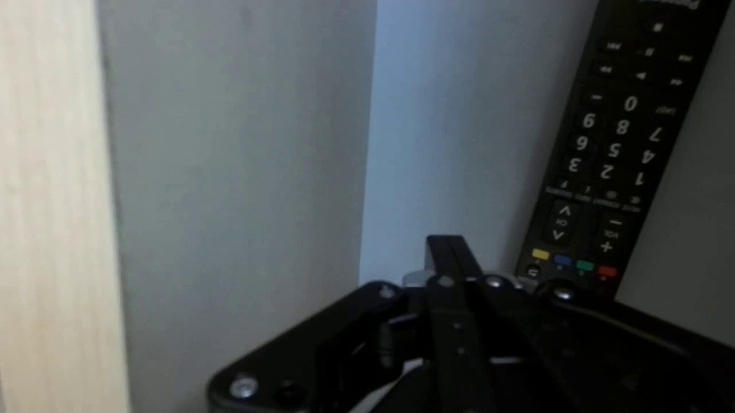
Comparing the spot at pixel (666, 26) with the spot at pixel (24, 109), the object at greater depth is the spot at pixel (666, 26).
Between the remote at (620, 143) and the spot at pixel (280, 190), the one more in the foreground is the spot at pixel (280, 190).
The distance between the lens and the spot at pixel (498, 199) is 24 cm.
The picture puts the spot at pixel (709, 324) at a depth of 22 cm.
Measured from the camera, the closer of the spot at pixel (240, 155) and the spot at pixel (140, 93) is the spot at pixel (140, 93).
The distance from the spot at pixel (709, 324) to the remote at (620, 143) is 12 cm.
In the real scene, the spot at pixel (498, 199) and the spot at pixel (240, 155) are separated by 16 cm, point to point.
